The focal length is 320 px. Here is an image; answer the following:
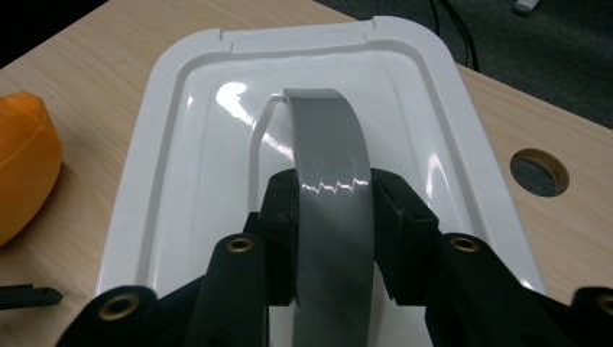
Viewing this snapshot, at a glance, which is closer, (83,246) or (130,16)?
(83,246)

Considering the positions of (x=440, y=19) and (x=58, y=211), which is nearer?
(x=58, y=211)

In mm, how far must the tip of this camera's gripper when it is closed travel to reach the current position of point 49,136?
270

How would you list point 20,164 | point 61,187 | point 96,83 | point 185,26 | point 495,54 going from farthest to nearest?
point 495,54, point 185,26, point 96,83, point 61,187, point 20,164

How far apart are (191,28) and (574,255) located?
1.494 ft

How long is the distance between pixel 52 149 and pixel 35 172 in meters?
0.024

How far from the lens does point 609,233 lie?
25.4 centimetres

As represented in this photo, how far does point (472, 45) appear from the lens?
124.0 cm

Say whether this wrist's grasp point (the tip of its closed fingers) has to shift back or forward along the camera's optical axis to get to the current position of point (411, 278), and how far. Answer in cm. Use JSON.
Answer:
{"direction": "back", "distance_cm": 3.9}

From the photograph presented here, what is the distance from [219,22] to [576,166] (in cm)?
41.4

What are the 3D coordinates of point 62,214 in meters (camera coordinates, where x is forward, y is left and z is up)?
(0.280, 0.218, -0.037)

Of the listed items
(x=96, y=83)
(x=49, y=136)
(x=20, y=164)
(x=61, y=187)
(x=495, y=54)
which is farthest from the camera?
(x=495, y=54)

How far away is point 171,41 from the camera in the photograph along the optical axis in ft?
1.249

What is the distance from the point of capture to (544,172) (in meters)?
0.294

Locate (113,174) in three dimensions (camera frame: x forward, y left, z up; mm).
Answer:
(298, 183, -1)

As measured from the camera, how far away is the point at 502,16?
4.303 ft

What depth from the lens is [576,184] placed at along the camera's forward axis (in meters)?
0.275

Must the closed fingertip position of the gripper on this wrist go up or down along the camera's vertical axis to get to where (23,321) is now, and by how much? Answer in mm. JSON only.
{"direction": "down", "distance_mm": 107}

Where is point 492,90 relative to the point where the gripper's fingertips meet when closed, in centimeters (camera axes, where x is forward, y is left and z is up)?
(21.5, -18.7, 9.4)

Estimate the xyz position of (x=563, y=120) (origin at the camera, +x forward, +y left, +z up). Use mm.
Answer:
(307, -254, 52)

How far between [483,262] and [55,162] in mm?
328

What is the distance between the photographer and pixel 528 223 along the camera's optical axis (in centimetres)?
26.0

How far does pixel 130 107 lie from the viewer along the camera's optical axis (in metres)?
0.333

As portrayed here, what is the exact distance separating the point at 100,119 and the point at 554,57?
4.952 feet

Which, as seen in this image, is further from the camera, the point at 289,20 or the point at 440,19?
the point at 440,19

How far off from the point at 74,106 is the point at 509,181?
1.460 ft

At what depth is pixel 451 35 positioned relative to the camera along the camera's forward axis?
127.6 centimetres
